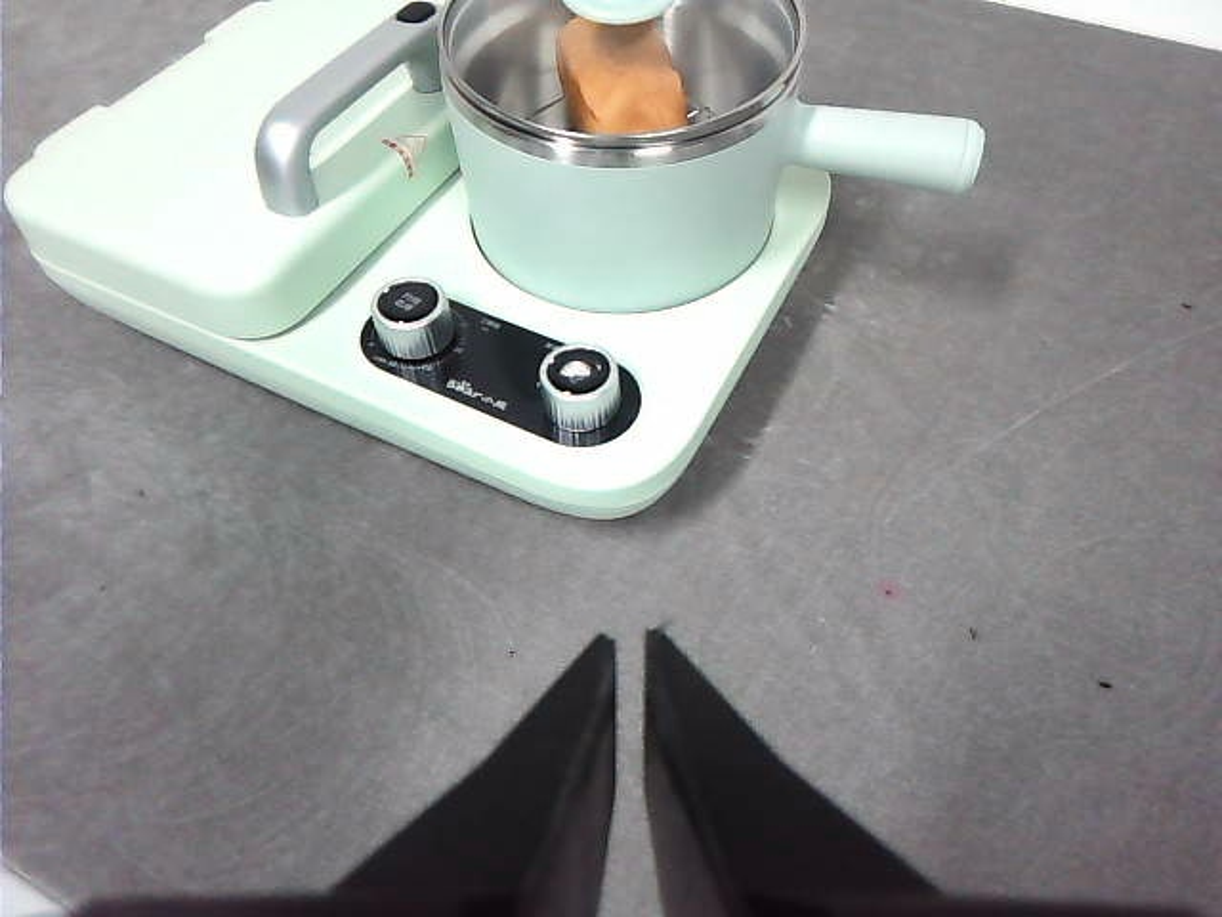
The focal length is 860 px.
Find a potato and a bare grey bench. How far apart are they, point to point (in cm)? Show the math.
Potato: pixel (619, 83), depth: about 36.9 cm
Bare grey bench: pixel (995, 572), depth: about 38.3 cm
Offset across the image: about 26.9 cm
Depth offset = 38.3 - 36.9 = 1.4 cm
Total distance = sqrt(offset across the image^2 + depth offset^2) = sqrt(26.9^2 + 1.4^2) = 26.9 cm
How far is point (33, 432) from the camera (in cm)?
43.1
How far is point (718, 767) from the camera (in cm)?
8.4
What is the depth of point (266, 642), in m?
0.36
